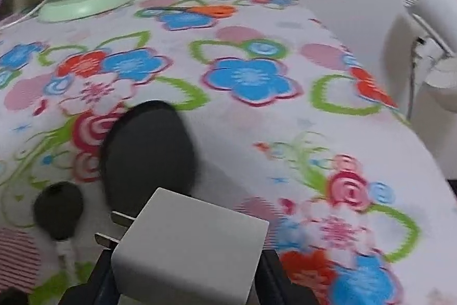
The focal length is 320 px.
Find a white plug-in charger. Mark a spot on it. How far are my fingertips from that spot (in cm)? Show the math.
Where the fingertips would meet: pixel (191, 264), depth: about 12.9 cm
White plug-in charger: pixel (192, 257), depth: about 9.9 cm
Forward = object depth - fingertip depth = 9.9 - 12.9 = -3.0 cm
Right of the fingertips: about 0.0 cm
Down from the fingertips: about -1.1 cm
Straight-line distance = sqrt(forward^2 + right^2 + down^2) = sqrt((-3.0)^2 + 0.0^2 + (-1.1)^2) = 3.2 cm
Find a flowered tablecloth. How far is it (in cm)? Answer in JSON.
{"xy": [244, 90], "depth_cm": 24.2}
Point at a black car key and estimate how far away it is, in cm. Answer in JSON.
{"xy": [59, 211], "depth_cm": 16.6}
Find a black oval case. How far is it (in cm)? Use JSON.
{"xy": [147, 153], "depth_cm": 15.9}
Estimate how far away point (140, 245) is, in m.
0.102
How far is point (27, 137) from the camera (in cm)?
21.8
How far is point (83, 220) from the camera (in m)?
0.163
